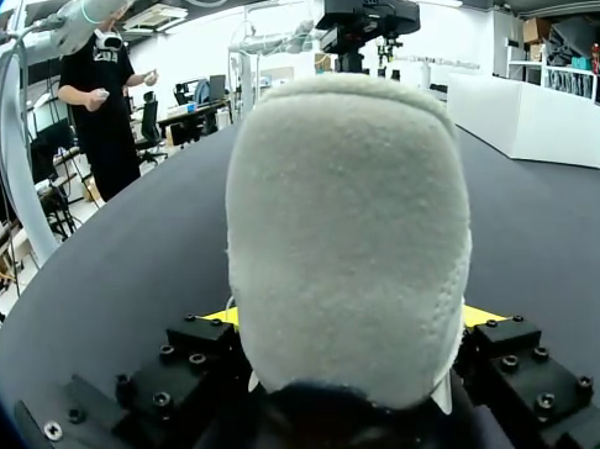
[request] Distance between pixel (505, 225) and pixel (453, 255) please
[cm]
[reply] 20.0 cm
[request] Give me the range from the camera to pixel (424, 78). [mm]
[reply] 3013 mm
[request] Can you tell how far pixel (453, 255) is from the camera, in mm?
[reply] 54 mm
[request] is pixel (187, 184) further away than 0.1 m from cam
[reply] yep
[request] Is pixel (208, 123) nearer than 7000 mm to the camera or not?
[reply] yep
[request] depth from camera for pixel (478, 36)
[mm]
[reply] 2887 mm
